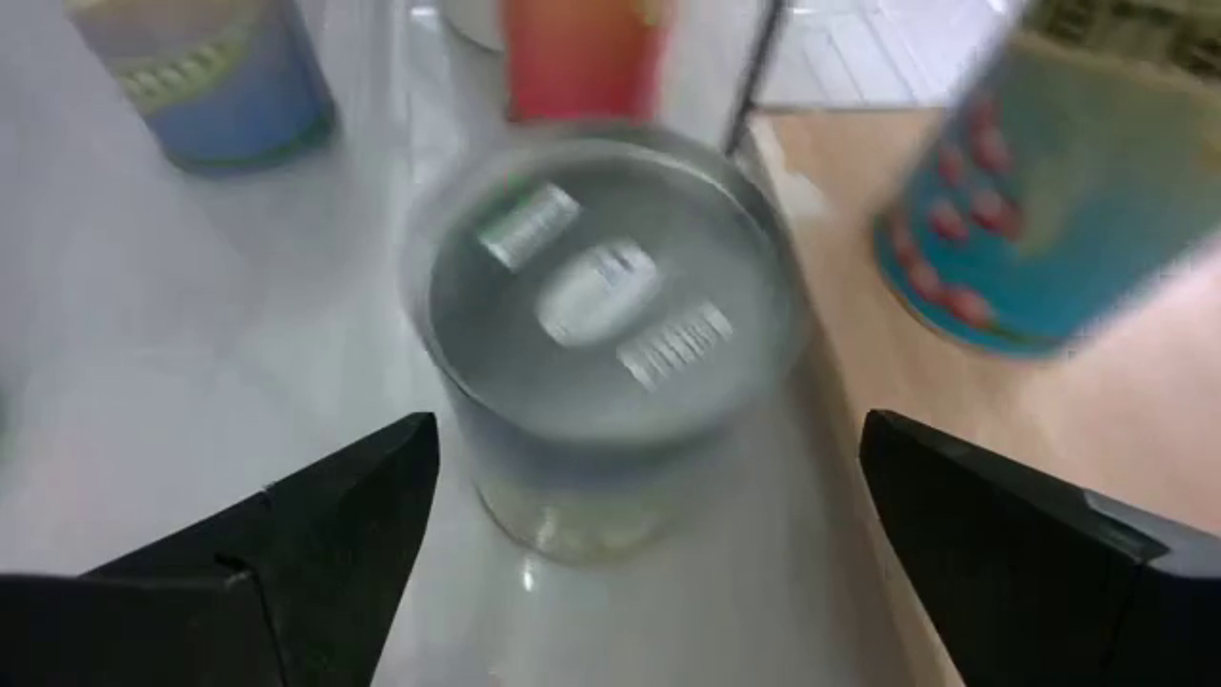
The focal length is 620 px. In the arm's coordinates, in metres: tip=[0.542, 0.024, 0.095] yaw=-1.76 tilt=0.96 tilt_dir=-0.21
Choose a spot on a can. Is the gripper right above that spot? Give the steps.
Can: at (609, 327)
Spot straight below the gripper: (664, 448)
Gap right in the picture ≈ -0.011 m
Gap up in the picture ≈ 0.018 m
Picture right, in the arm's axes = (cos(yaw), sin(yaw)) = (cos(-1.76), sin(-1.76)) = (-0.188, -0.982)
Picture up, in the arm's axes = (-sin(yaw), cos(yaw)) = (0.982, -0.188)
Move = gap right × picture right + gap up × picture up = -0.011 × (-0.188, -0.982) + 0.018 × (0.982, -0.188) = (0.020, 0.007) m
Goal = tip + move = (0.542, 0.024) + (0.020, 0.007) = (0.562, 0.031) m
Length of the move = √(0.020² + 0.007²) = 0.021 m
Lined up (within 0.02 m)? 0.021 ≥ 0.02, so no
